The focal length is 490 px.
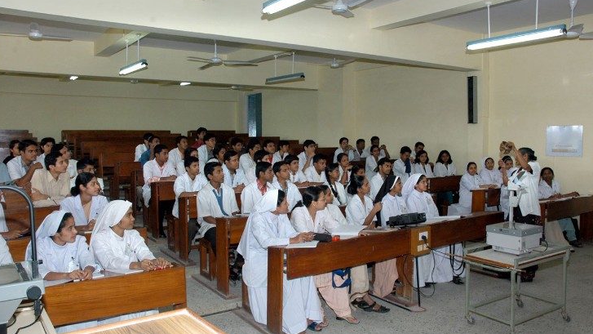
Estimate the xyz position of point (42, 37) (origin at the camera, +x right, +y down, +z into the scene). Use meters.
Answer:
(-3.71, -1.88, 7.18)

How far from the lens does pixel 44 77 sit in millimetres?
12603

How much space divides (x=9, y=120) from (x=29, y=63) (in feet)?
13.9

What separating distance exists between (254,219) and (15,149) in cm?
494

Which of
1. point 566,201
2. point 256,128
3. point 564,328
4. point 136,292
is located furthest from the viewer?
point 256,128

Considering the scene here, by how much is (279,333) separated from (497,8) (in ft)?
18.4

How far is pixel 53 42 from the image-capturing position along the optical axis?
9056 mm

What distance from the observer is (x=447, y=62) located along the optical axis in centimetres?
799

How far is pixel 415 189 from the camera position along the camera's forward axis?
5460 millimetres

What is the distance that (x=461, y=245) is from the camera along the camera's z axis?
6015 millimetres

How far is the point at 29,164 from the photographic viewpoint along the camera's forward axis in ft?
22.0

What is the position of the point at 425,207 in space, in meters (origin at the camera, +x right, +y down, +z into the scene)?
(1.44, 0.46, 5.48)

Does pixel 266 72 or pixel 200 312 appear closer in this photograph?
pixel 200 312

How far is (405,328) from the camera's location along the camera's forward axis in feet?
13.8

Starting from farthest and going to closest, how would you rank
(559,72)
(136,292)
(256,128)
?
(256,128) → (559,72) → (136,292)

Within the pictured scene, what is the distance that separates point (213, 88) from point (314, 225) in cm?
1133

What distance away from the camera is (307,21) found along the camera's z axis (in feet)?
19.9

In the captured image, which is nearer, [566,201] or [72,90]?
[566,201]

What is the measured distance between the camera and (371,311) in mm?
4573

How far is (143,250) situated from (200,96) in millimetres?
11743

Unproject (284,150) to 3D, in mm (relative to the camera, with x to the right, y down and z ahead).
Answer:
(-242, -324, 9726)

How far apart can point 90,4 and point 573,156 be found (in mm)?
7471

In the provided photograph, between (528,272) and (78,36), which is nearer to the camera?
(528,272)
